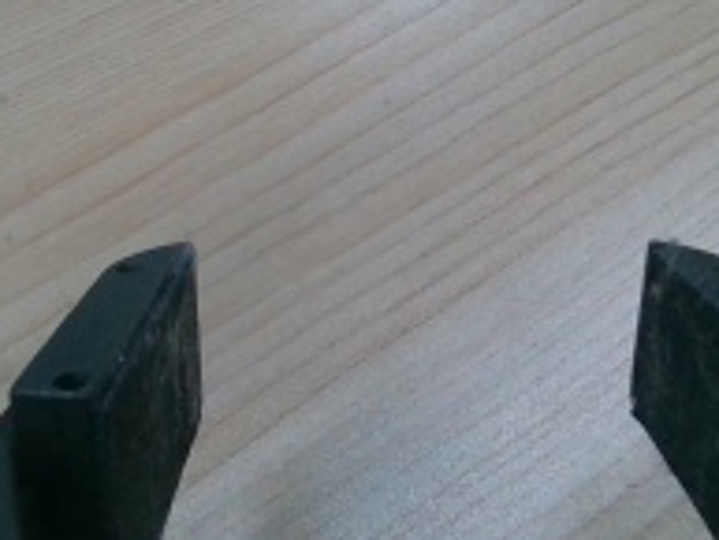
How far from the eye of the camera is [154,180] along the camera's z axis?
0.171m

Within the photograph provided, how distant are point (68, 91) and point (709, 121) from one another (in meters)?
0.142

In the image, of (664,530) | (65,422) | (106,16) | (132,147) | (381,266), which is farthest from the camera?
(106,16)

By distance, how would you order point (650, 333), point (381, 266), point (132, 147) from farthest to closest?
point (132, 147) → point (381, 266) → point (650, 333)

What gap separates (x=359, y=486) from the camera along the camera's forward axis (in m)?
0.134

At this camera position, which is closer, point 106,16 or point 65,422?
point 65,422

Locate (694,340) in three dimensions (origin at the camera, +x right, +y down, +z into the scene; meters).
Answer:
(0.036, 0.008, 0.089)

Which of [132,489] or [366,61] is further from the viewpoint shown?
[366,61]

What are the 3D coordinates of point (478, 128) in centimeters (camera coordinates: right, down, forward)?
(2.5, -3.0, 17.1)

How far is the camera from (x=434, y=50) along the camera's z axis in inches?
7.26

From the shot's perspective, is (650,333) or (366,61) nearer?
(650,333)

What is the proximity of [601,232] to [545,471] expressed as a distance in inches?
1.90

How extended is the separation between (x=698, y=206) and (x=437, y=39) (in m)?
0.069

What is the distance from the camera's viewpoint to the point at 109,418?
0.071 m

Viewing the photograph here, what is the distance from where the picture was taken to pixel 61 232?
166 millimetres

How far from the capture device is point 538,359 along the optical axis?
143mm

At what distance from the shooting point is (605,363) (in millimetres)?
141

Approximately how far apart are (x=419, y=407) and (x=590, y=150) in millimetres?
65

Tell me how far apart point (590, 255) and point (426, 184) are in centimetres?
3.5

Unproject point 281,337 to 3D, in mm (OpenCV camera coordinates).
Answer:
(-15, 12, 150)

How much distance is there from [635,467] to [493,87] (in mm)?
86

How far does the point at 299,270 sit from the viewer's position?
0.514 feet

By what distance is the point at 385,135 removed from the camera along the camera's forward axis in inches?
6.78
